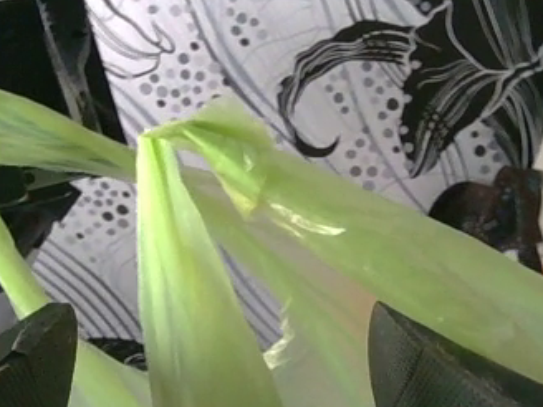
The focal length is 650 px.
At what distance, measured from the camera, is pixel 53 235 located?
853 millimetres

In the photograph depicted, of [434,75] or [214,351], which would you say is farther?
[434,75]

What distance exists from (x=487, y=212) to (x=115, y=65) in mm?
474

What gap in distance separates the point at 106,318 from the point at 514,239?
56.0 centimetres

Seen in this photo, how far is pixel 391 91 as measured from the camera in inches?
31.07

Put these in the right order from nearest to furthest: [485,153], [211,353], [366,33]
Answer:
1. [211,353]
2. [366,33]
3. [485,153]

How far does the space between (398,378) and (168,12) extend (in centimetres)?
66.8

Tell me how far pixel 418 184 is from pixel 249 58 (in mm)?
275

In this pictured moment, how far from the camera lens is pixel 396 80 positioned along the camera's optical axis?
783mm

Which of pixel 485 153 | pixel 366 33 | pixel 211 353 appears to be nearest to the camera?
pixel 211 353

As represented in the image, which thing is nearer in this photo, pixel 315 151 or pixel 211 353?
pixel 211 353

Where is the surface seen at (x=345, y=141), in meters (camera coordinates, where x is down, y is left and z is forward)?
(-0.077, -0.090, 0.817)

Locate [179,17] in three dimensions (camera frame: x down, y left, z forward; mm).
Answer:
(-209, 104, 728)

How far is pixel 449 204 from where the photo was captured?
2.755ft

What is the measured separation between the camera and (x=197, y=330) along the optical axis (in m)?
0.153

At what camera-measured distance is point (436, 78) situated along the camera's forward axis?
78.5 centimetres

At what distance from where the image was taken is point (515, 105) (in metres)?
0.807

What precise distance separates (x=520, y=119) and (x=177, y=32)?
0.429 metres

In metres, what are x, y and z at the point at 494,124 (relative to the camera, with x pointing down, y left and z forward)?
(-0.096, -0.272, 0.817)

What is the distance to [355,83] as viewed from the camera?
2.564 feet

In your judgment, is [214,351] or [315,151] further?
[315,151]

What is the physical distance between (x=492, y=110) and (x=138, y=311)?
547 mm

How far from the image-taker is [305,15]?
0.739 m
